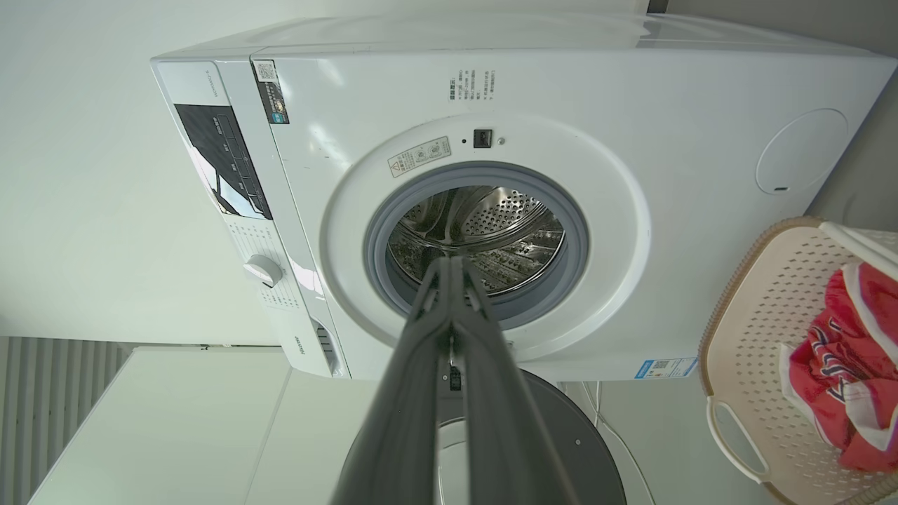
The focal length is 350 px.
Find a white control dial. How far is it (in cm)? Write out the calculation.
Pixel: (260, 265)
Edges: (250, 258), (279, 280)
Size in pixels = √((279 - 250)² + (280 - 258)²) = 36 px
Real size ≈ 5.3 cm
Distance = focal length × real size / size in pixels = 350 × 5.3 / 36 = 51.5 cm
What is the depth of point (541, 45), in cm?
35.0
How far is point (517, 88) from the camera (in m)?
0.362
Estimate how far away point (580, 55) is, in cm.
34.3
